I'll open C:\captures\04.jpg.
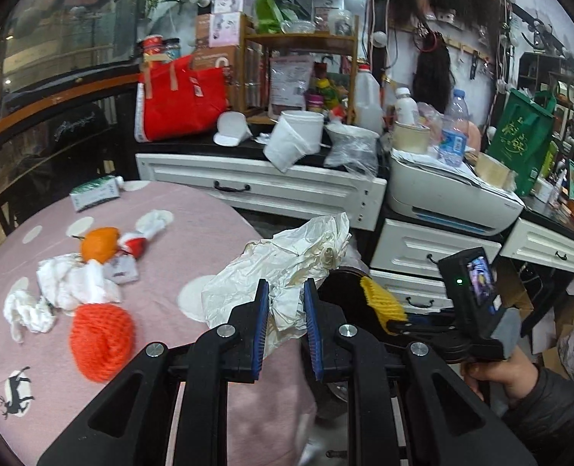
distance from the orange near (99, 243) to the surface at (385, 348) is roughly 32 cm
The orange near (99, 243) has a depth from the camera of 23 cm.
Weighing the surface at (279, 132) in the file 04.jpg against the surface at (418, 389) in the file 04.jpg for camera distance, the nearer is the surface at (418, 389) in the file 04.jpg.
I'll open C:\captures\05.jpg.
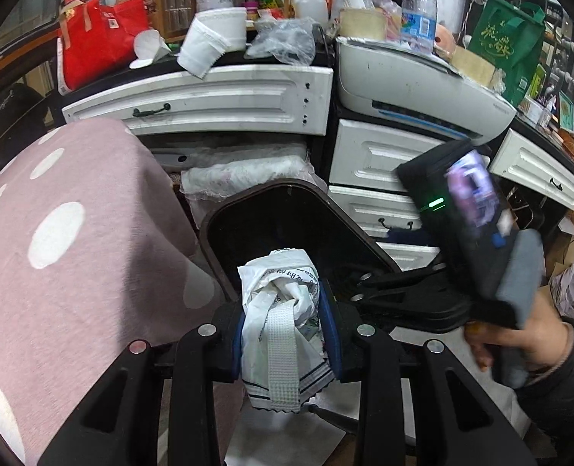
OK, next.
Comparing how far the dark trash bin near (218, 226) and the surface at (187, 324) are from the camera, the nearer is the surface at (187, 324).
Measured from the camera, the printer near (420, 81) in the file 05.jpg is 29 cm away.
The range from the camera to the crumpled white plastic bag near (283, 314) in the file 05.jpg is 9 cm.
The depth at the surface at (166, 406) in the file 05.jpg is 10 cm.
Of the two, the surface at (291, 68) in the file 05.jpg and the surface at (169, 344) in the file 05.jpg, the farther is the surface at (291, 68) in the file 05.jpg.
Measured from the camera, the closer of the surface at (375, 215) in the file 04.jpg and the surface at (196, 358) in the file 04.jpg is the surface at (196, 358) in the file 04.jpg.
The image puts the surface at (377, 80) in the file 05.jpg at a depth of 32 cm.
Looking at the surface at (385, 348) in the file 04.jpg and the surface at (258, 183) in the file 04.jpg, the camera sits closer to the surface at (385, 348) in the file 04.jpg.
